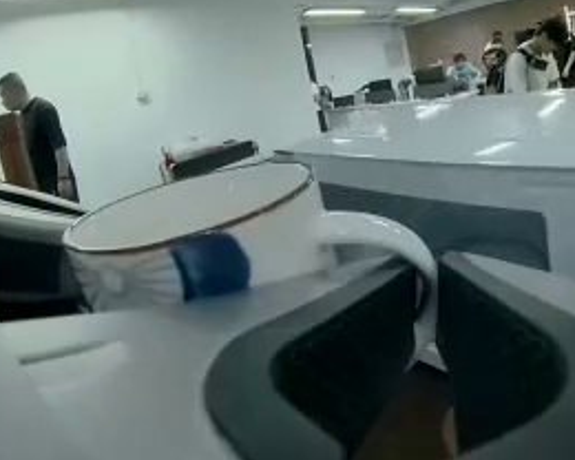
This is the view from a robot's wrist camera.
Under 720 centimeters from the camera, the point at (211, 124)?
Yes
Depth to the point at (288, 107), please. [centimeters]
385.2 centimeters
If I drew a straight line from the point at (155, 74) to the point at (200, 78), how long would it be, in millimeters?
436 millimeters
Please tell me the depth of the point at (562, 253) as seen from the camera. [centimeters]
15.8 centimeters
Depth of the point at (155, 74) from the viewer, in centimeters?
316.3 centimeters
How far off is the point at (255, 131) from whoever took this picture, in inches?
147.5 inches
